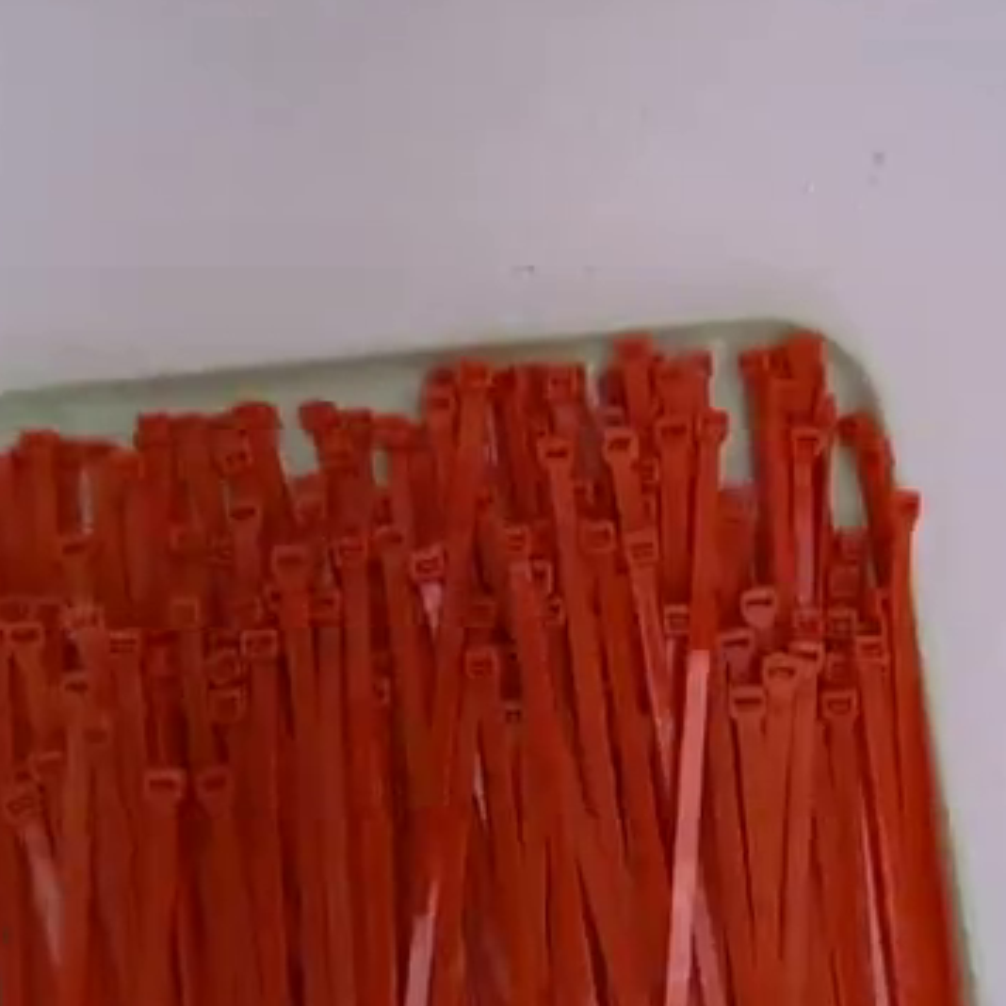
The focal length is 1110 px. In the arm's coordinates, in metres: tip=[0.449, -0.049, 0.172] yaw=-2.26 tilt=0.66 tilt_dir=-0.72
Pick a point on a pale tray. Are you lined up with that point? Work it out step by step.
Pale tray: pixel (165, 385)
Spot straight below the gripper: (511, 836)
Error right in the picture ≈ -0.092 m
Error up in the picture ≈ 0.117 m
Picture right, in the arm's axes = (cos(yaw), sin(yaw)) = (cos(-2.26), sin(-2.26)) = (-0.636, -0.772)
Picture up, in the arm's axes = (-sin(yaw), cos(yaw)) = (0.772, -0.636)
Move = error right * picture right + error up * picture up = -0.092 * (-0.636, -0.772) + 0.117 * (0.772, -0.636) = (0.149, -0.003) m
Target = tip + move = (0.449, -0.049) + (0.149, -0.003) = (0.598, -0.052) m
Distance to move = sqrt(0.149^2 + (-0.003)^2) = 0.149 m
Lined up (within 0.02 m)? 0.149 >= 0.02, so no
